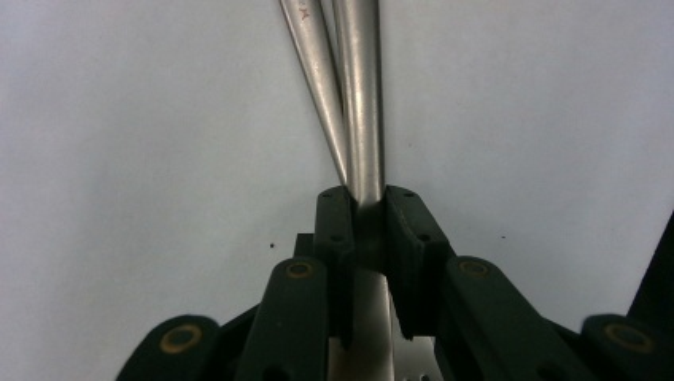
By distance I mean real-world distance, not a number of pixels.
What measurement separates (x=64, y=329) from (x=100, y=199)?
0.045 m

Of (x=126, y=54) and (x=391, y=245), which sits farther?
(x=126, y=54)

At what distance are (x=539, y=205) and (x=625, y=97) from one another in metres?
0.045

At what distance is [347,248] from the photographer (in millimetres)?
71

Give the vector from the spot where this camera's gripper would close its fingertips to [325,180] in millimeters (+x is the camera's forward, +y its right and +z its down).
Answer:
(-1, -13, -11)

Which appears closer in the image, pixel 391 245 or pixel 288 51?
pixel 391 245

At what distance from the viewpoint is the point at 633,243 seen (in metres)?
0.114

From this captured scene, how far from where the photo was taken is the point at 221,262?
113mm

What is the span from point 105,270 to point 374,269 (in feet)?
0.291

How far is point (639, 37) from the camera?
111 millimetres

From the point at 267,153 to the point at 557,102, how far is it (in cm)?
9.6

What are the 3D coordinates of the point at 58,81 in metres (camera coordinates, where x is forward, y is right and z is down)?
(0.110, -0.090, -0.035)

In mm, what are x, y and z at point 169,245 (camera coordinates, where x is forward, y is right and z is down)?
(112, -55, 18)

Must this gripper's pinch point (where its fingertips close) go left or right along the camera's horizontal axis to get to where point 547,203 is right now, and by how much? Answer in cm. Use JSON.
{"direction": "right", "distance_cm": 6.0}

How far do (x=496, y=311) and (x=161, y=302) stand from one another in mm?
103

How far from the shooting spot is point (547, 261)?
0.373 ft

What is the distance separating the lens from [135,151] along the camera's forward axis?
0.365 feet

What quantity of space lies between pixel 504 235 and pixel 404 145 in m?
0.045

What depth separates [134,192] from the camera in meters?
0.112

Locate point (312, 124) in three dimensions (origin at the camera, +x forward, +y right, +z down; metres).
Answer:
(0.111, -0.008, -0.021)

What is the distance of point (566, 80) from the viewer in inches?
4.39

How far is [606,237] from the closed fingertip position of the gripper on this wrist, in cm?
8.0

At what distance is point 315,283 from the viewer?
0.206 feet

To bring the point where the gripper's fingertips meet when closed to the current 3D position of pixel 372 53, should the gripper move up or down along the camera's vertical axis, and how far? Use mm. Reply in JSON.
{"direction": "up", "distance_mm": 45}

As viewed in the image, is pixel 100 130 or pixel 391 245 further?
pixel 100 130
